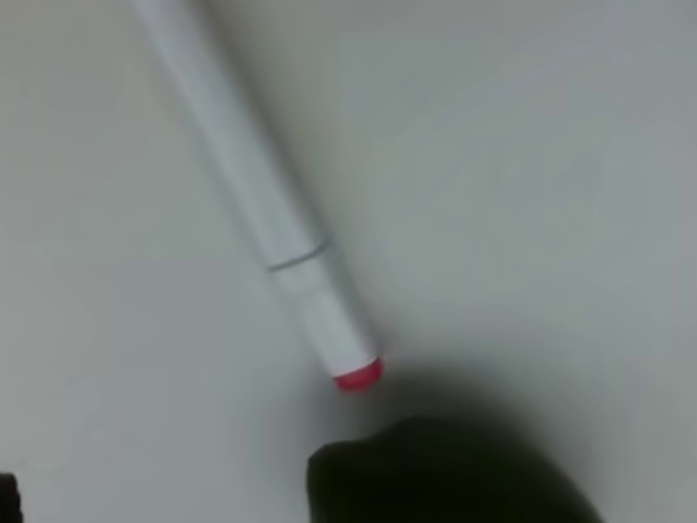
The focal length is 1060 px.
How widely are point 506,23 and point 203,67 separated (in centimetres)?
6.7

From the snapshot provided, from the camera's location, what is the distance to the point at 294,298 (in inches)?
10.13

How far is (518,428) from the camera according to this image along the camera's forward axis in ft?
0.902

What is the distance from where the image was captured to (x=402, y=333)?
26.3 cm

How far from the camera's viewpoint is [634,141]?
0.244m

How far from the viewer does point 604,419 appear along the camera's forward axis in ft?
0.896

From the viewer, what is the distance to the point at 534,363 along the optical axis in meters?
0.267

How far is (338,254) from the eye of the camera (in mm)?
254

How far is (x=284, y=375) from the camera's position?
0.269 metres

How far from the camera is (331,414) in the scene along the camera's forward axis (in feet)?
0.896

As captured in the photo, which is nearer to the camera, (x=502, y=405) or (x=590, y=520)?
(x=590, y=520)

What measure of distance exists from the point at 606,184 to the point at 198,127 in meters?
0.095

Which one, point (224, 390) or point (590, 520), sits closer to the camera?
point (590, 520)

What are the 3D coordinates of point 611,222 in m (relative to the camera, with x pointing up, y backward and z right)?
(0.009, -0.252, 0.062)

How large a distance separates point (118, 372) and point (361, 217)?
2.91 inches

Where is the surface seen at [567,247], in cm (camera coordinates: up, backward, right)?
(0.3, -25.4, 5.2)

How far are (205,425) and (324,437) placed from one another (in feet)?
0.101

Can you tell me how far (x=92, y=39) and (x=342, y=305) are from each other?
0.083 metres

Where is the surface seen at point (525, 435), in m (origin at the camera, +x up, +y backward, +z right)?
(-0.045, -0.276, 0.045)

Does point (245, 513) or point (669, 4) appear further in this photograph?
point (245, 513)

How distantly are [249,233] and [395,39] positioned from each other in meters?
0.057
